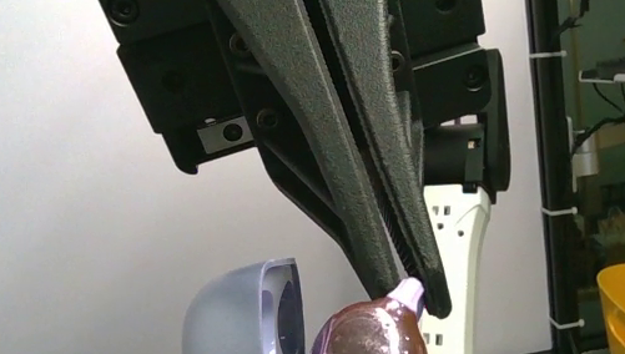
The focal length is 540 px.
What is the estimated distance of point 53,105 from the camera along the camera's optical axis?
26.24 inches

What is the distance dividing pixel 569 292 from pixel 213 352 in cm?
73.1

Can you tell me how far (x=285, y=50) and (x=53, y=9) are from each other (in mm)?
636

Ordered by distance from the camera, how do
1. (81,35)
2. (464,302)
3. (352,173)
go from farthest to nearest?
(81,35)
(464,302)
(352,173)

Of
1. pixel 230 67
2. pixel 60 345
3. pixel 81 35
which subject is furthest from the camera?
pixel 60 345

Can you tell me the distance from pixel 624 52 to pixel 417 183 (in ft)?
9.228

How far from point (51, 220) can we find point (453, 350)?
0.509 m

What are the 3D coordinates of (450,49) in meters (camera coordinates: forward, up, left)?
(0.160, 0.039, -0.042)

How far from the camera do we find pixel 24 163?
67.5 cm

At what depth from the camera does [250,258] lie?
0.704 meters

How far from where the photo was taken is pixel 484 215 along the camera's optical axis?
44.3 centimetres

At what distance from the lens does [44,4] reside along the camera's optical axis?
0.648 meters

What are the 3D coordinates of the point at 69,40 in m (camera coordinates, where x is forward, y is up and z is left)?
(0.655, 0.160, 0.281)

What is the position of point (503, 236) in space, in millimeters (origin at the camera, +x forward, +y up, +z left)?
(717, -81, -259)

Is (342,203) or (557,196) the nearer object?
(342,203)

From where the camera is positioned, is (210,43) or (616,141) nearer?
(210,43)

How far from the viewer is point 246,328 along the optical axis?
0.090m

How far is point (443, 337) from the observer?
416 millimetres

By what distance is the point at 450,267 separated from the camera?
431 mm

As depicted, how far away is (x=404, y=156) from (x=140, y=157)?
620 mm

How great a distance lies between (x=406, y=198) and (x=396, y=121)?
0.050ft

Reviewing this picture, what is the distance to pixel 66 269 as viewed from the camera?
69.7 cm
